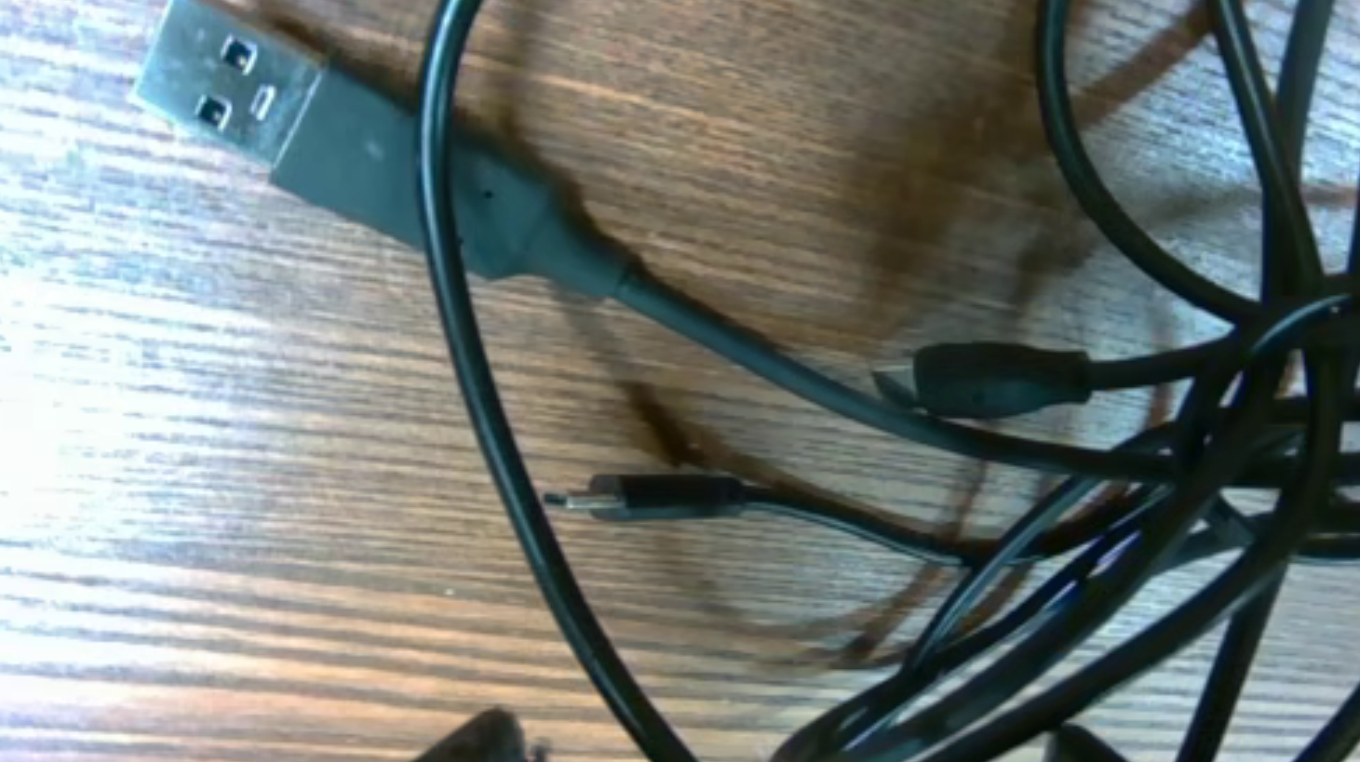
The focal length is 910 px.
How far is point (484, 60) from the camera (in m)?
0.097
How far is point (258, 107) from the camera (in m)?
0.093
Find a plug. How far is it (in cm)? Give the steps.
Pixel: (964, 381)
Opposite edges: (875, 379), (1090, 379)
Apparent size = 1090 − 875 = 215 px
True size ≈ 3.1 cm
Distance from the camera = focal length × true size / apparent size = 910 × 3.1 / 215 = 13.1 cm
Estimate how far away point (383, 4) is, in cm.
9.2
